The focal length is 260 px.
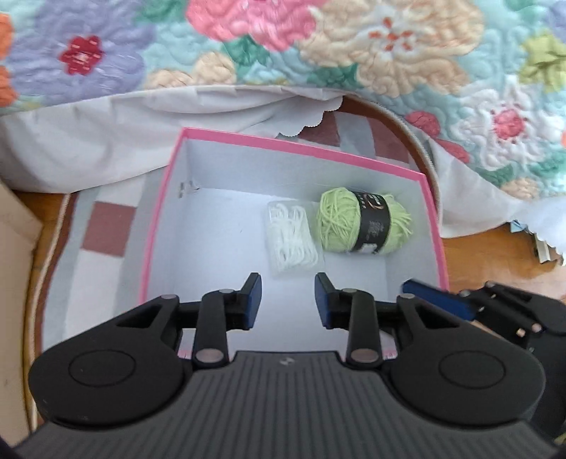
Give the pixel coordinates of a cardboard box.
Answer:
(14,226)

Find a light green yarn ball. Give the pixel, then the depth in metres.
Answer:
(336, 221), 0.286 metres

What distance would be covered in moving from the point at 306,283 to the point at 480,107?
286 mm

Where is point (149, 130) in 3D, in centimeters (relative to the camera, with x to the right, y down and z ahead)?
(-16.6, -10.8, 28.0)

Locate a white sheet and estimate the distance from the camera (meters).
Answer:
(106, 134), 0.249 meters

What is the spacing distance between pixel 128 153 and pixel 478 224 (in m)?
0.526

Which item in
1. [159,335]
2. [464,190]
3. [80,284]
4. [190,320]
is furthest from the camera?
[464,190]

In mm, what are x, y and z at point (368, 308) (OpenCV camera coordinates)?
(29, 32, 87)

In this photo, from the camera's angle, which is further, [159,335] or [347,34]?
[347,34]

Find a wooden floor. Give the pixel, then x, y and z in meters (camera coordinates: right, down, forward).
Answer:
(495, 254), at (0.468, 0.081, 0.446)

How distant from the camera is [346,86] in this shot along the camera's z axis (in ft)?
0.854

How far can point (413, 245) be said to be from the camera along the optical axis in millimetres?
296

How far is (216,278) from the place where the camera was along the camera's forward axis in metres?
0.289

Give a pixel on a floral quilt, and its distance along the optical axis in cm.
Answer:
(354, 46), 19.9 cm

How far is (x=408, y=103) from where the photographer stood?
0.819 ft

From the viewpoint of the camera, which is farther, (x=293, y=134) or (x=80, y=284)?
(x=293, y=134)

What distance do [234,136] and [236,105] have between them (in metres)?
0.081

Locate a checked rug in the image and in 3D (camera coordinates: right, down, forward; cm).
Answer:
[106,230], at (-22.2, 1.5, 27.5)

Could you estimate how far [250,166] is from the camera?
28.8 cm

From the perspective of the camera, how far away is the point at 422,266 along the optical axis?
0.275m

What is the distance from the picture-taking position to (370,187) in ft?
1.028

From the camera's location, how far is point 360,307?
0.089m

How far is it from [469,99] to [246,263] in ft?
1.007
